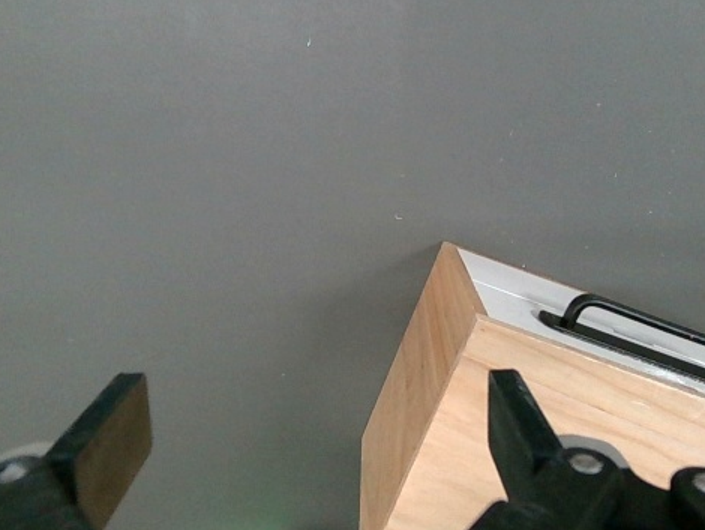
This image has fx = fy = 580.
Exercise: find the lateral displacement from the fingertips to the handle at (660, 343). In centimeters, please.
27.3 centimeters right, more or less.
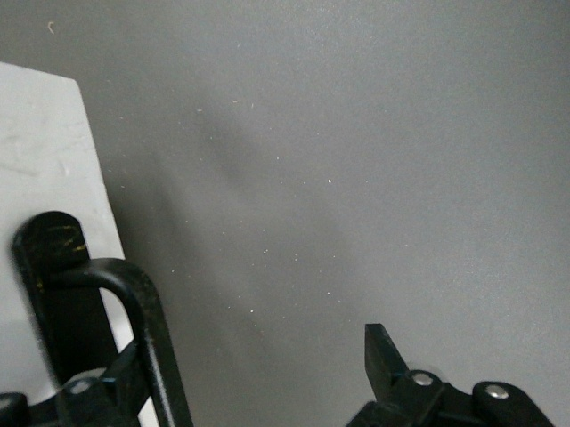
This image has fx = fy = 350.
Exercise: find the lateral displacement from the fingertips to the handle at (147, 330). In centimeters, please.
4.1 centimeters left, more or less.
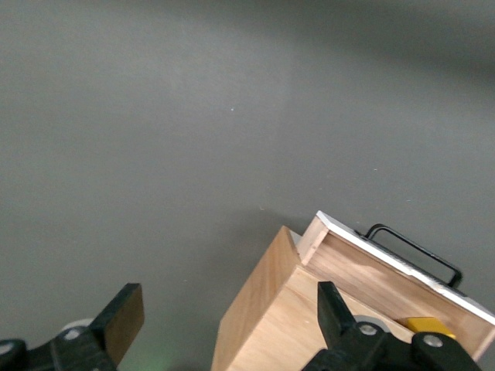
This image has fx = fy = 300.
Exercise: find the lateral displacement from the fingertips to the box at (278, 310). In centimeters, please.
5.0 centimeters right, more or less.
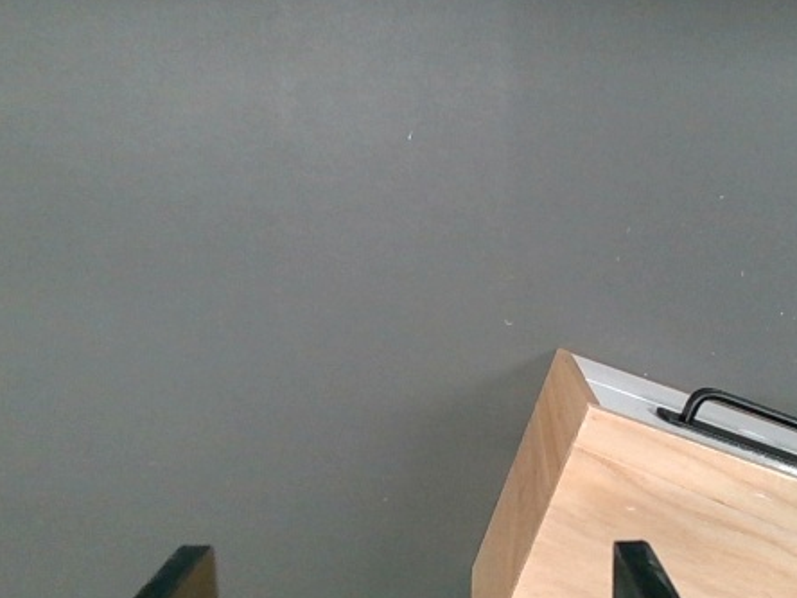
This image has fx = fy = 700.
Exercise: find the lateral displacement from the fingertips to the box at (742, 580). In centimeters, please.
21.7 centimeters right, more or less.
